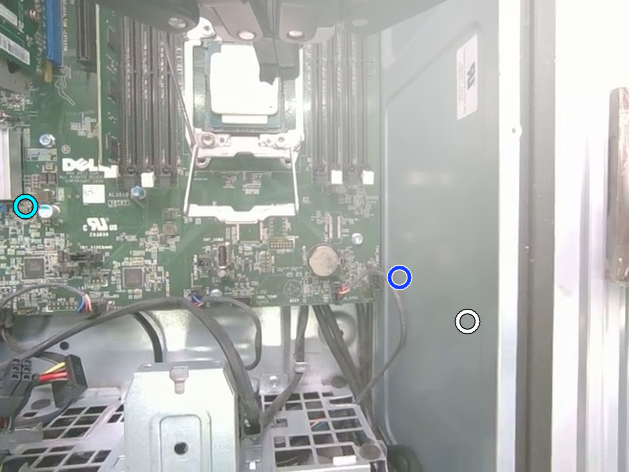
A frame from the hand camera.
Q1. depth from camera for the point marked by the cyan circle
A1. It's roughly 23.6 cm from the lens.

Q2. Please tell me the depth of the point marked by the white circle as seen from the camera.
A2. Around 15.9 cm.

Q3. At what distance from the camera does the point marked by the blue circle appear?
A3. That's 23.9 cm.

